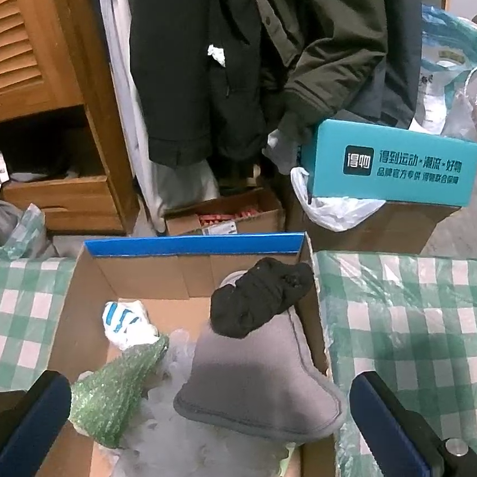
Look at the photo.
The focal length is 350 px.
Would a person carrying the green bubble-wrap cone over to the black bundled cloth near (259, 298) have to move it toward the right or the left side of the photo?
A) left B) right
B)

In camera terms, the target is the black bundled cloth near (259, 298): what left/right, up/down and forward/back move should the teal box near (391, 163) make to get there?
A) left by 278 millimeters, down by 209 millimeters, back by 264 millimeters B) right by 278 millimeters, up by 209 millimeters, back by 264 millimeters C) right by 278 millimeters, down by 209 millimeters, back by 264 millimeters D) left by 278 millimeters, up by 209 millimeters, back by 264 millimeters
A)

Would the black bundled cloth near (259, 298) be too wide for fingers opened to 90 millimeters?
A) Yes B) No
B)

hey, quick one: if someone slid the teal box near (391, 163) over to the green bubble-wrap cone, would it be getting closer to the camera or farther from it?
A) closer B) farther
A)

